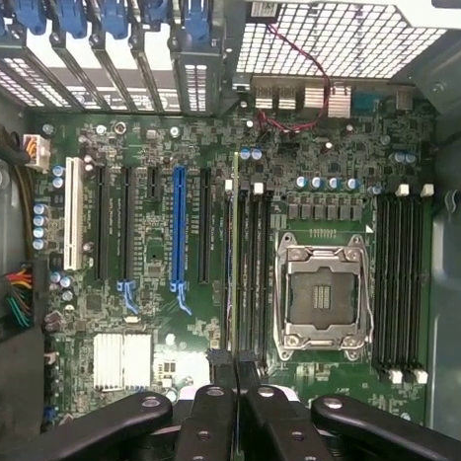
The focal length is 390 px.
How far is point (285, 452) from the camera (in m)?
0.08
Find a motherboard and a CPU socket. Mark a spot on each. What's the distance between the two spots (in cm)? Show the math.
Motherboard: pixel (193, 236), depth ≈ 31.0 cm
CPU socket: pixel (323, 313), depth ≈ 31.2 cm
Difference across the image ≈ 12.1 cm
Depth difference = 31.2 - 31.0 = 0.2 cm
Total distance = √(difference across the image² + depth difference²) = √(12.1² + 0.2²) = 12.1 cm
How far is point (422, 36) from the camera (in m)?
0.21
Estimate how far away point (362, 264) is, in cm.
31.2
